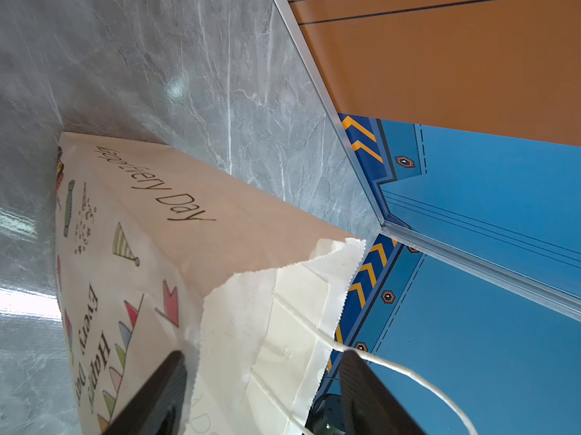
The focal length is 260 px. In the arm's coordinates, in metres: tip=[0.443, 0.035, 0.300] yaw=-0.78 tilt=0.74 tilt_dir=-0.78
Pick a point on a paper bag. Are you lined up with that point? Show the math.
Paper bag: at (172, 237)
Going straight down, the gripper lands at: (85, 172)
Gap right in the picture ≈ -0.005 m, ignoring height (the point only appears right of the landing spot because of the viewpoint)
Gap up in the picture ≈ 0.029 m, ignoring height (the point only appears below the landing spot because of the viewpoint)
Picture right, in the arm's axes = (cos(yaw), sin(yaw)) = (cos(-0.78), sin(-0.78)) = (0.711, -0.703)
Picture up, in the arm's axes = (-sin(yaw), cos(yaw)) = (0.703, 0.711)
Move = gap right * picture right + gap up * picture up = -0.005 * (0.711, -0.703) + 0.029 * (0.703, 0.711) = (0.017, 0.024) m
New position = tip + move = (0.443, 0.035) + (0.017, 0.024) = (0.460, 0.059) m
Distance to move = sqrt(0.017^2 + 0.024^2) = 0.029 m
Lined up (within 0.02 m)? 0.029 >= 0.02, so no
